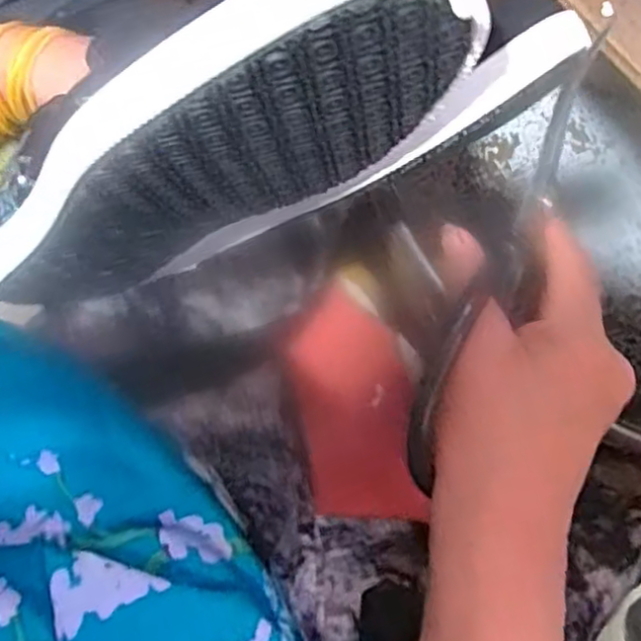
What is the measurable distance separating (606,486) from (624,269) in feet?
1.714

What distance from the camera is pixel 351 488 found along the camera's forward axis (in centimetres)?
50.8

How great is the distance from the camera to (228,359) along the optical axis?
47.2 centimetres

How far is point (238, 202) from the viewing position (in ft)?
0.858

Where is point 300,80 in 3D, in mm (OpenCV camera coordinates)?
(-5, -68, 180)

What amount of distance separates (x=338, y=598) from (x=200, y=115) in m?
0.350

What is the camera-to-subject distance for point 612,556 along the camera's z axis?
1.612 feet

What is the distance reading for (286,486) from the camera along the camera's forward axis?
1.644 feet

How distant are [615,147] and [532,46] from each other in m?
0.834

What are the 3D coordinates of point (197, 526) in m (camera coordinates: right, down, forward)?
(-0.046, 0.075, 0.294)

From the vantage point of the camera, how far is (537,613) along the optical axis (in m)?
0.247

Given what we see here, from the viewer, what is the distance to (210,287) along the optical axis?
1.537 feet

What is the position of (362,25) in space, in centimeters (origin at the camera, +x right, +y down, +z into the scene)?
(1.1, -7.9, 16.8)

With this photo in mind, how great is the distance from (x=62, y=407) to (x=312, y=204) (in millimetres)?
122

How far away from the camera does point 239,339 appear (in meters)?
0.475

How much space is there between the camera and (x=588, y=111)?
96.5 cm

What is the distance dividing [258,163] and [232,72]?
2.10 inches
